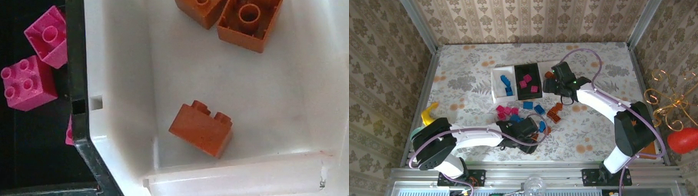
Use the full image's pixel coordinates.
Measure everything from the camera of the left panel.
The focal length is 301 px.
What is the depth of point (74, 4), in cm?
15.5
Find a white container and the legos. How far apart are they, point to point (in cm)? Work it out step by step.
White container: at (233, 92), depth ≈ 20.4 cm
Legos: at (27, 82), depth ≈ 22.1 cm
Offset across the image ≈ 14.8 cm
Depth offset = 22.1 − 20.4 = 1.7 cm
Distance = √(offset across the image² + depth offset²) = √(14.8² + 1.7²) = 14.9 cm
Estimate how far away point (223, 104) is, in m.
0.204
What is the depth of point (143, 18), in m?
0.217
